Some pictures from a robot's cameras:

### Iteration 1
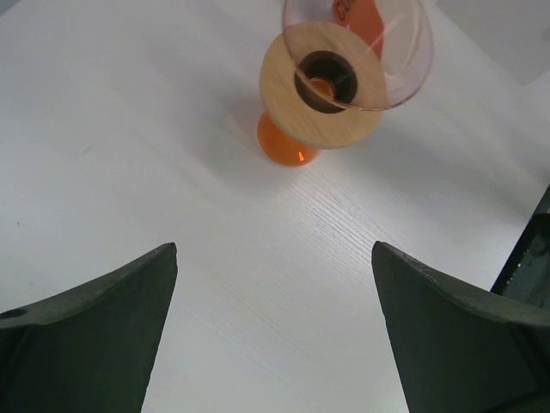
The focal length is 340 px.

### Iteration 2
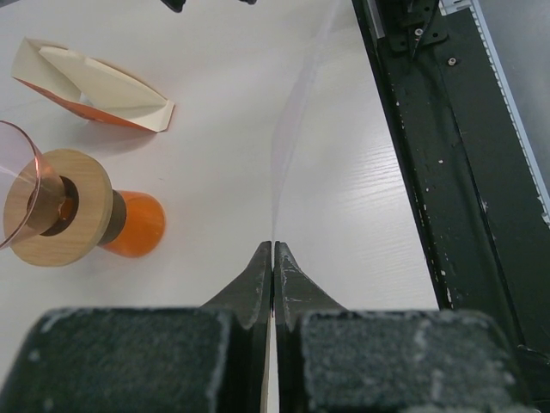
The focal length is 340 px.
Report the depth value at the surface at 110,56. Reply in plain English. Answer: Roughly 538 millimetres from the viewpoint.
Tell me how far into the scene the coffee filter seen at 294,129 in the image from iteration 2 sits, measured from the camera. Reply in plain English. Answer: Estimated at 445 millimetres.
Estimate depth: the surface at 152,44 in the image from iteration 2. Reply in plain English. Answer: Roughly 525 millimetres.
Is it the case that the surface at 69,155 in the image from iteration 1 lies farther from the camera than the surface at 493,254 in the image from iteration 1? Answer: No.
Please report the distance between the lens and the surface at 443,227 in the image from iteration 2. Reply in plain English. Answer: It's about 381 millimetres away.
